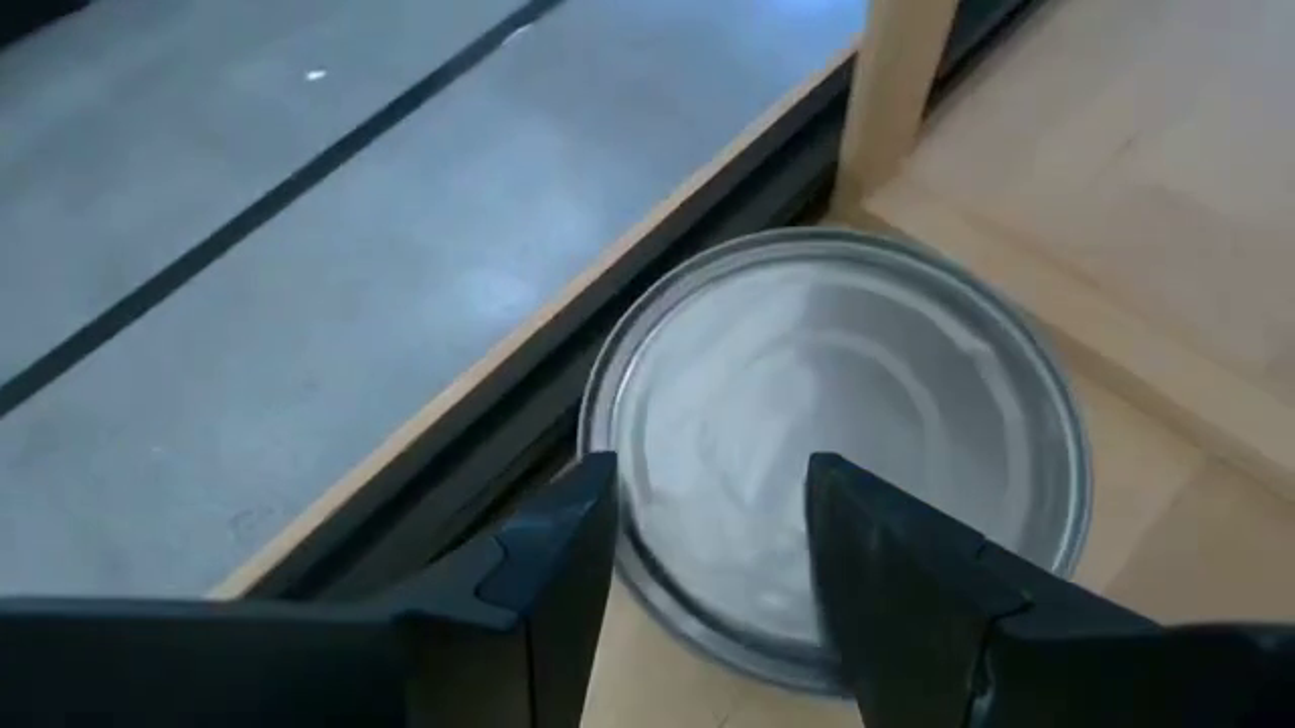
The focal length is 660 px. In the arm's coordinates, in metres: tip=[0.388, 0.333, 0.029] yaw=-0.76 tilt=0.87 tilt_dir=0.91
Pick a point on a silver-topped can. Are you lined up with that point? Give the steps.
Silver-topped can: pixel (850, 365)
Spot straight below the gripper: (714, 487)
Gap right in the image ≈ 0.025 m
Gap up in the image ≈ 0.021 m
Image right, in the arm's axes = (cos(yaw), sin(yaw)) = (cos(-0.76), sin(-0.76)) = (0.725, -0.689)
Image up, in the arm's axes = (-sin(yaw), cos(yaw)) = (0.689, 0.725)
Move = gap right × image right + gap up × image up = 0.025 × (0.725, -0.689) + 0.021 × (0.689, 0.725) = (0.033, -0.002) m
Goal = tip + move = (0.388, 0.333) + (0.033, -0.002) = (0.421, 0.331) m
Length of the move = √(0.033² + (-0.002)²) = 0.033 m
Lined up (within 0.02 m)? 0.033 ≥ 0.02, so no
